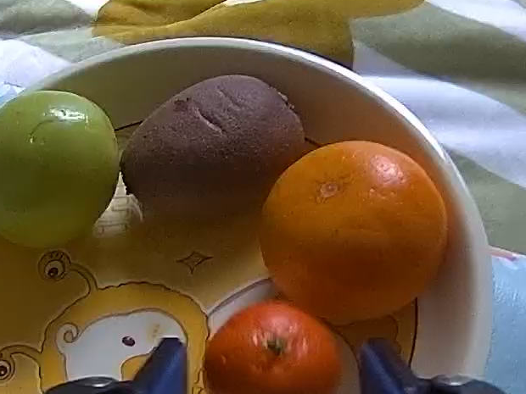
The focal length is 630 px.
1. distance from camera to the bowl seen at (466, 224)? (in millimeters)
189 mm
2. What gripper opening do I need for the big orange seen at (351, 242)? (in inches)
2.3 in
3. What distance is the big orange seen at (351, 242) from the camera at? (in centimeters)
17.6 cm
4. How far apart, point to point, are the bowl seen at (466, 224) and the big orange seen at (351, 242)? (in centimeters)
4.0 cm
